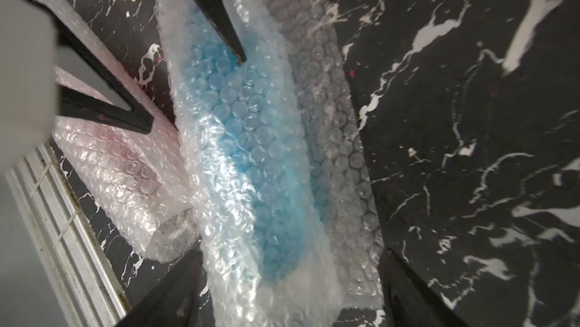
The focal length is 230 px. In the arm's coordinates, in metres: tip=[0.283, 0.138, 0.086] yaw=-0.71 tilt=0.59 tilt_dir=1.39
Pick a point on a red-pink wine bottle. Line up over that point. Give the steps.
Red-pink wine bottle: at (115, 164)
Where the gripper would land: (325, 208)
Gap right in the image ≈ -0.137 m
Gap up in the image ≈ 0.031 m
Image right, in the arm's axes = (cos(yaw), sin(yaw)) = (cos(-0.71), sin(-0.71)) = (0.758, -0.652)
Image up, in the arm's axes = (-sin(yaw), cos(yaw)) = (0.652, 0.758)
Move = gap right × image right + gap up × image up = -0.137 × (0.758, -0.652) + 0.031 × (0.652, 0.758) = (-0.084, 0.113) m
New position = tip + move = (0.283, 0.138) + (-0.084, 0.113) = (0.199, 0.251) m
Length of the move = √((-0.084)² + 0.113²) = 0.141 m
Lined up to begin with (within 0.02 m)? 0.141 ≥ 0.02, so no
